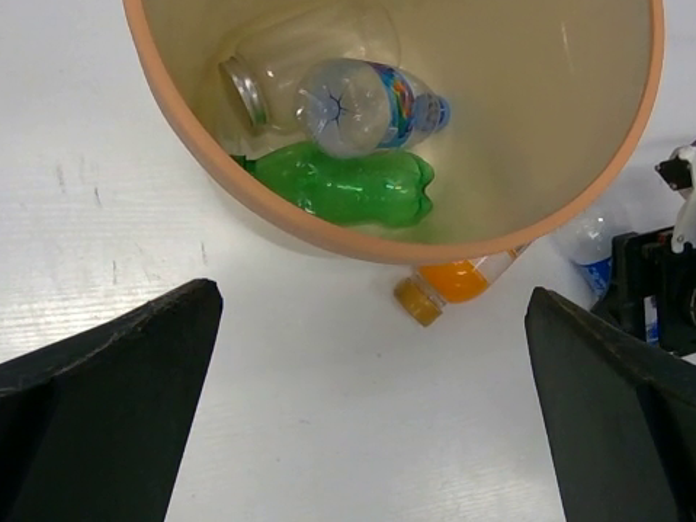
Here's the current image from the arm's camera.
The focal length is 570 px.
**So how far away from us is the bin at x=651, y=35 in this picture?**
It's roughly 9.8 inches from the lens.

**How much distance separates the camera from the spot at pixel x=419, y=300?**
Roughly 17.4 inches from the viewpoint.

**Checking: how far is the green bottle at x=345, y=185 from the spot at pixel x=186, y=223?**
Just about 5.0 inches.

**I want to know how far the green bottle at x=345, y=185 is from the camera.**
The green bottle at x=345, y=185 sits about 16.1 inches away.

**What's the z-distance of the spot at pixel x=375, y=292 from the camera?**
That's 18.5 inches.

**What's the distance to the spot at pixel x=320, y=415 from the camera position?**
About 18.0 inches from the camera.

